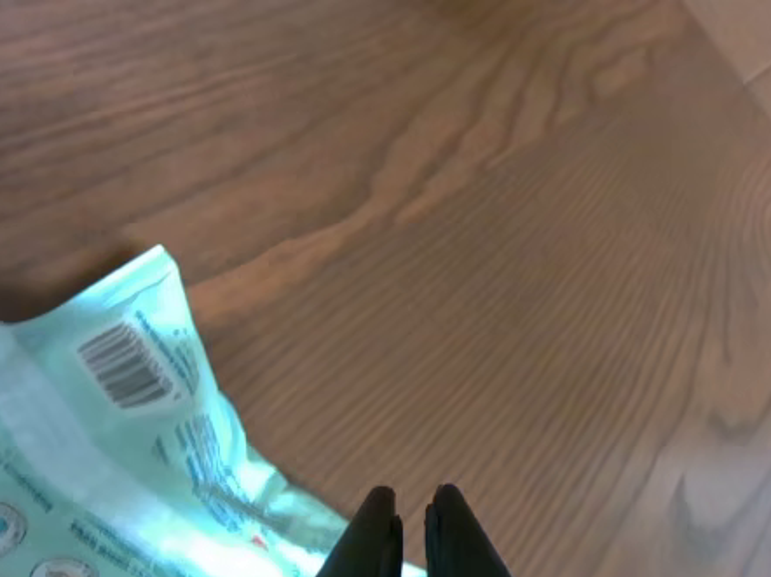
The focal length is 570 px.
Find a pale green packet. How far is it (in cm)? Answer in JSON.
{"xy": [53, 459], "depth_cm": 12.4}
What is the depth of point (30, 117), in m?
0.178
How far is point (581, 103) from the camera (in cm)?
36.9
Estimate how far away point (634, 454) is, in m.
0.264
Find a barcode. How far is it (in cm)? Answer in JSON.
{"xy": [115, 354], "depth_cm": 13.8}
